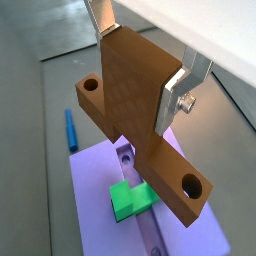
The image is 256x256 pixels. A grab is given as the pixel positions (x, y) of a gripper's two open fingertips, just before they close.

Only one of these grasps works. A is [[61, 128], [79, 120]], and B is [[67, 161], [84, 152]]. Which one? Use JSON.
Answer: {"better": "A", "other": "misses"}

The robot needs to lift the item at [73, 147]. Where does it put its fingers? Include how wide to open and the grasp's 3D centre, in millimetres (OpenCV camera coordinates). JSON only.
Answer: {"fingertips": [[63, 133], [79, 126]], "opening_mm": 42, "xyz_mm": [-145, 2, 425]}

